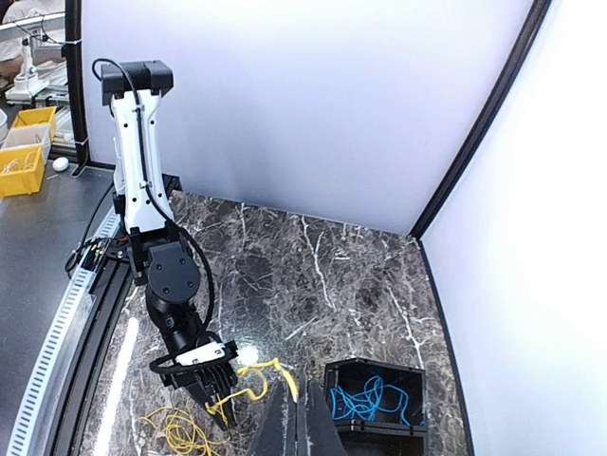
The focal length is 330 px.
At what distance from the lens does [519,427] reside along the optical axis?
0.42 m

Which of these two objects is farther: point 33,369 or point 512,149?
point 512,149

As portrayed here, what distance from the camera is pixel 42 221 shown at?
615 mm

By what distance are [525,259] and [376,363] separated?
360 mm

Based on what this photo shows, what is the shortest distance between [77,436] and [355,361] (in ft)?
1.58

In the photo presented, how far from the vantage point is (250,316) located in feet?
2.01

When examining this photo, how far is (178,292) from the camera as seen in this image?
318mm

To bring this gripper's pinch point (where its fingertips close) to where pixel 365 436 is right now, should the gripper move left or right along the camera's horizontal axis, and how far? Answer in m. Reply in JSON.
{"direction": "right", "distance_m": 0.115}

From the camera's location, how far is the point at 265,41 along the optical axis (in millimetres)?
605

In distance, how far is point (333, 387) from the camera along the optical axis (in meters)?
0.51

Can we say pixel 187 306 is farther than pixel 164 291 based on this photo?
Yes

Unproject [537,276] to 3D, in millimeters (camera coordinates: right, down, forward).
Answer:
(458, 91, 492)

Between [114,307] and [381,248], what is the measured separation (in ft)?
2.17

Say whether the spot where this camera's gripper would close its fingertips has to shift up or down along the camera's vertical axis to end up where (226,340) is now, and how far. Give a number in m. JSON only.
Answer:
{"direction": "down", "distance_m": 0.152}

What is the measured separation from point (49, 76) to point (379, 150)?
4.495ft

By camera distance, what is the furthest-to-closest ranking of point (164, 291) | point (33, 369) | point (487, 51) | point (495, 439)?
1. point (487, 51)
2. point (495, 439)
3. point (33, 369)
4. point (164, 291)

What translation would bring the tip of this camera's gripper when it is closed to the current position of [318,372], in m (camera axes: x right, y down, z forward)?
(0.043, 0.214, 0.468)

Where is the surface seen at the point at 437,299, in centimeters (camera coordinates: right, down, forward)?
(36.9, 18.3, 77.2)

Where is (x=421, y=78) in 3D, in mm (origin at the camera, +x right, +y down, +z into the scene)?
(290, -343, 652)

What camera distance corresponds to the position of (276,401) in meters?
0.08

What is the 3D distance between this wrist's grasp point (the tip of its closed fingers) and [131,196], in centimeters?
35.1

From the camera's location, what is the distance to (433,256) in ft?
2.84

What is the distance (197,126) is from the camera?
2.438 ft

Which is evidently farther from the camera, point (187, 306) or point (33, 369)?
point (33, 369)

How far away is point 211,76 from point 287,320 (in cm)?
54.9

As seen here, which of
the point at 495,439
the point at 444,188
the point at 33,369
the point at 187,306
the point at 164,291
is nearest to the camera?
the point at 164,291

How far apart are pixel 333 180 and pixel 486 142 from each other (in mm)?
417
